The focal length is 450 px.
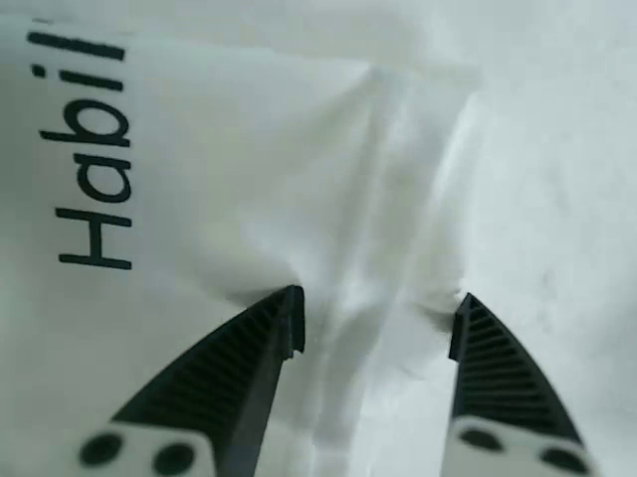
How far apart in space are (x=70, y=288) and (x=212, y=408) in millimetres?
73

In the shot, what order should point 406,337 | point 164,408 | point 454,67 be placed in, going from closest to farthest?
point 164,408 → point 454,67 → point 406,337

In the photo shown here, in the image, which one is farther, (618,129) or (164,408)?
(618,129)

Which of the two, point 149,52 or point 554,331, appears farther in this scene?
point 554,331

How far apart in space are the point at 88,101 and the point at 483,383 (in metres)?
0.109

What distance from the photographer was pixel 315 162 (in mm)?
116

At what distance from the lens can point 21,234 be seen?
0.406 ft

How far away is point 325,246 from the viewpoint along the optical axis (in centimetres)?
12.8

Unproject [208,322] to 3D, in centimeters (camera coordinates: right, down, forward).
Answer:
(-3.7, 2.6, 14.0)

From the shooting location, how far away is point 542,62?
0.106 m

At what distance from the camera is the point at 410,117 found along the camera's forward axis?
0.110 metres

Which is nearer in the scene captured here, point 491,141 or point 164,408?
point 164,408

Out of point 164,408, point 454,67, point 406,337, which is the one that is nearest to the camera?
point 164,408

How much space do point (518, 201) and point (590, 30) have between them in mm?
43

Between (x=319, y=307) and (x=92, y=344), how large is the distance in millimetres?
74

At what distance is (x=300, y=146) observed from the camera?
11.4cm

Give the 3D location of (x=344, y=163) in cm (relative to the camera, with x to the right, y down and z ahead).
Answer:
(0.5, -2.0, 11.6)

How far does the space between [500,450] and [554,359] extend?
3.50 inches

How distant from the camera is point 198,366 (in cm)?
9.7

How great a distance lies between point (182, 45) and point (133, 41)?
1.1 centimetres

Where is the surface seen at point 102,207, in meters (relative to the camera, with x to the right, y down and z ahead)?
(-0.060, -0.008, 0.120)

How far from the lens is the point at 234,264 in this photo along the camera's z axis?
0.128 metres

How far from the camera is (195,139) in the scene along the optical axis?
11.1 cm
